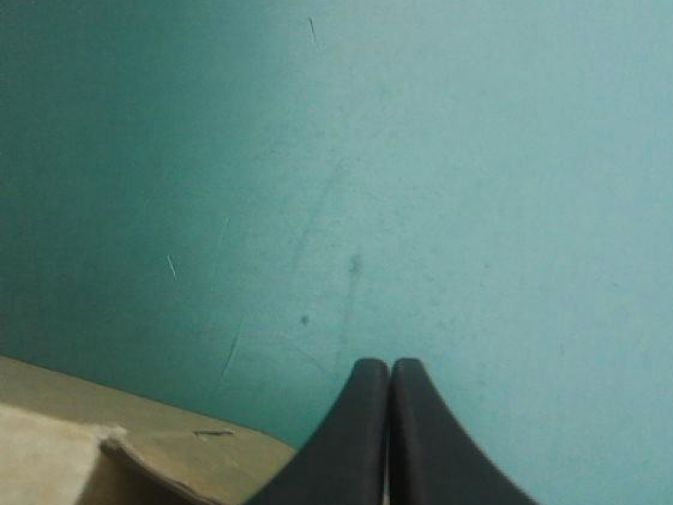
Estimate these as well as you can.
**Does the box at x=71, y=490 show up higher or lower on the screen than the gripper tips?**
lower

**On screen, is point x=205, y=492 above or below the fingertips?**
below

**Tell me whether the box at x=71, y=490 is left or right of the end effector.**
left

